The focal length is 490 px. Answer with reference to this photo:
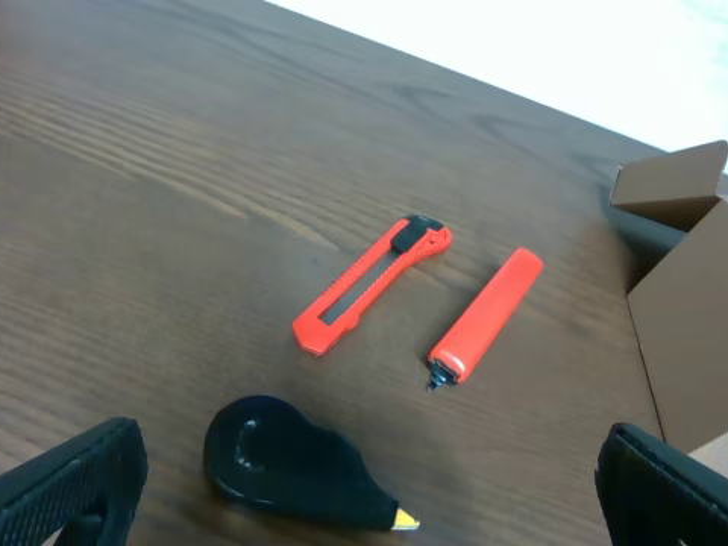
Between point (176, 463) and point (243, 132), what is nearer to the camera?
point (176, 463)

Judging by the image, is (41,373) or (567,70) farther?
(567,70)

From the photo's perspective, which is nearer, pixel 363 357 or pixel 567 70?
pixel 363 357

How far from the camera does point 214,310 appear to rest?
26.5 cm

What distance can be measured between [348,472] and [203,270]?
0.458ft

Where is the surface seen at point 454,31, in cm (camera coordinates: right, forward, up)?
(10.0, 54.4, 26.9)

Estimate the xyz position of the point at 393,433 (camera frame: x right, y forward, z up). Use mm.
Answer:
(15, 245, -80)

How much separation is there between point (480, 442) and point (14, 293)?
0.802 feet

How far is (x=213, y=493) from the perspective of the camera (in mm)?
205

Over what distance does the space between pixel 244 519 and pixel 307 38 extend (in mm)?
471

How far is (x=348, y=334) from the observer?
0.28 metres

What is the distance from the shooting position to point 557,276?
0.36 m

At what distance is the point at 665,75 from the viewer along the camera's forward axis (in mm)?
531

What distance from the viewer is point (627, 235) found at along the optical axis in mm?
428

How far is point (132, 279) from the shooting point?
0.26 m

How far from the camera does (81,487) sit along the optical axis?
0.254ft

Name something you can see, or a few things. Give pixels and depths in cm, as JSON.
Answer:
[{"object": "black correction tape dispenser", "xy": [291, 469], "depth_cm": 20.4}]

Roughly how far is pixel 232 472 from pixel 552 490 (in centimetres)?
15.9
